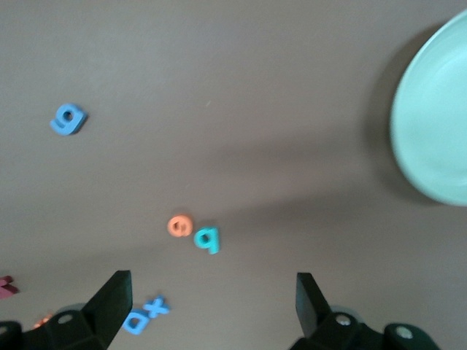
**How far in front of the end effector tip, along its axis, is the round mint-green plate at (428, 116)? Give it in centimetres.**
14.0cm.

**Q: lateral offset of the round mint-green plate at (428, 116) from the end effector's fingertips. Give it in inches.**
Right 8.4in.

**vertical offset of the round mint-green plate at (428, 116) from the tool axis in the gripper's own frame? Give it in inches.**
Up 4.2in.

